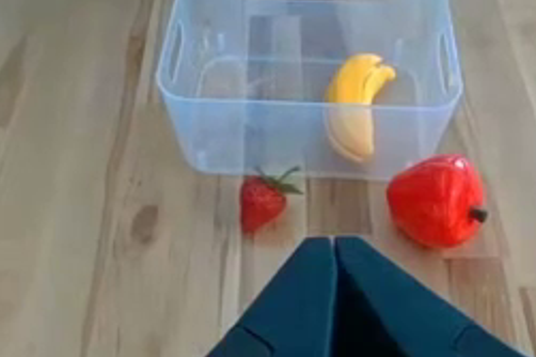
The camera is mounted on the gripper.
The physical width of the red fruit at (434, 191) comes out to 0.061 m.
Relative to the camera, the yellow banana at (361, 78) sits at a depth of 0.495 m.
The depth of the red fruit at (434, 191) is 0.435 m.
